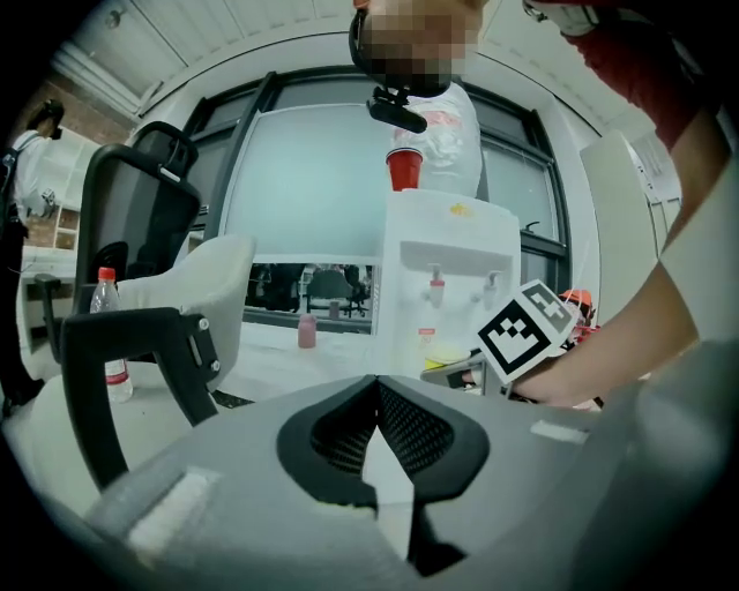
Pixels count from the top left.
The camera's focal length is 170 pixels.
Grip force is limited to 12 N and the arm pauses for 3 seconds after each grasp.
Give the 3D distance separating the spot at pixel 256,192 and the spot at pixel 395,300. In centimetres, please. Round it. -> roughly 123 centimetres
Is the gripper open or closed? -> The gripper is closed.
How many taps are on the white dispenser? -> Two taps
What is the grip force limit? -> 12 N
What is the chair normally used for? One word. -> Sitting
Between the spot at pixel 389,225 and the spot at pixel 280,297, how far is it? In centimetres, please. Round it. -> roughly 97 centimetres
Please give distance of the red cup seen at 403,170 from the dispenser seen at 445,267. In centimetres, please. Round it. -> roughly 20 centimetres
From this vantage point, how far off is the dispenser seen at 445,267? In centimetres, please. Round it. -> roughly 33 centimetres
